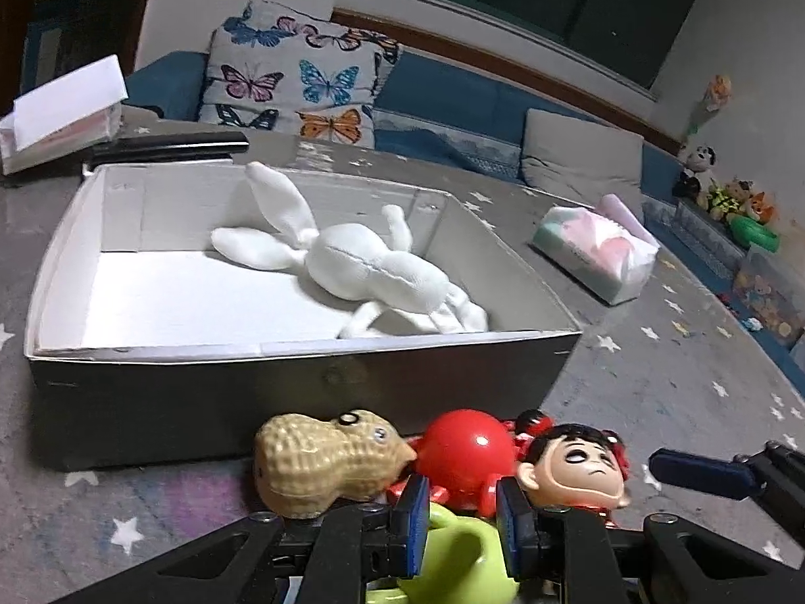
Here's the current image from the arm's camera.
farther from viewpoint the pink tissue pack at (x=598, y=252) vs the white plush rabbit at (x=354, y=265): pink tissue pack
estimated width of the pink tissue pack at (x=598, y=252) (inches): 5.2
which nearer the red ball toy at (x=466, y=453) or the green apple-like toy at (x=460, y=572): green apple-like toy
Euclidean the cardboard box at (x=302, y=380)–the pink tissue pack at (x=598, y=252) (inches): 15.1
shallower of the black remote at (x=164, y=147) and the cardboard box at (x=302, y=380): cardboard box
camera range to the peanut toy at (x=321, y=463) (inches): 7.5
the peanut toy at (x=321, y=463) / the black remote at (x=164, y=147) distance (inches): 15.2
